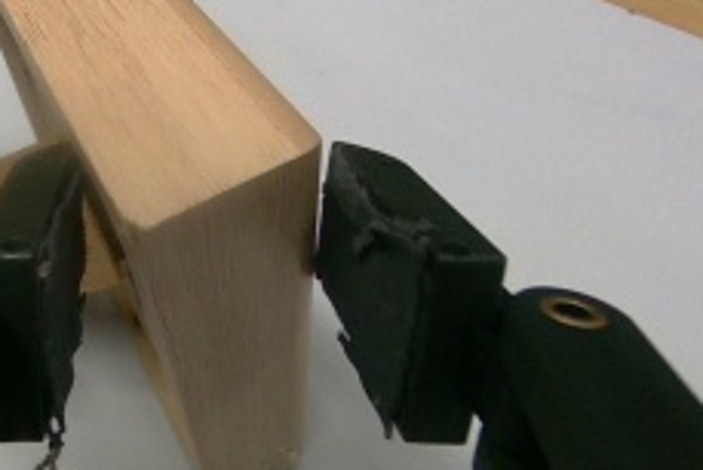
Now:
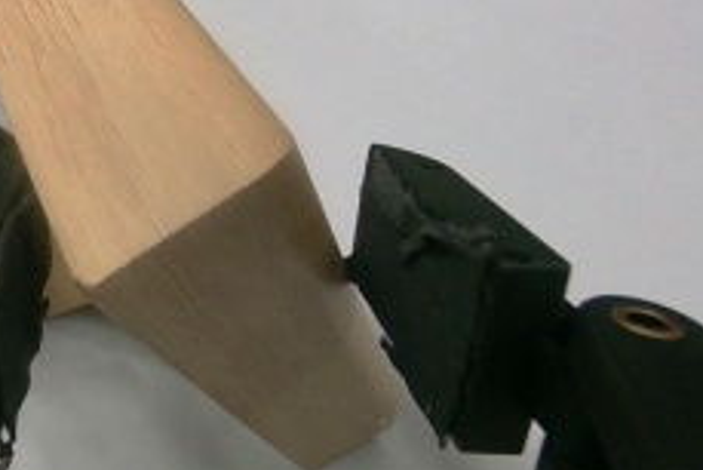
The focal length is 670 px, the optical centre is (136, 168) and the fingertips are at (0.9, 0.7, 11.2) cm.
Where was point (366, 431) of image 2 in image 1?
[277, 467]
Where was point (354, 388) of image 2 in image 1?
[284, 410]
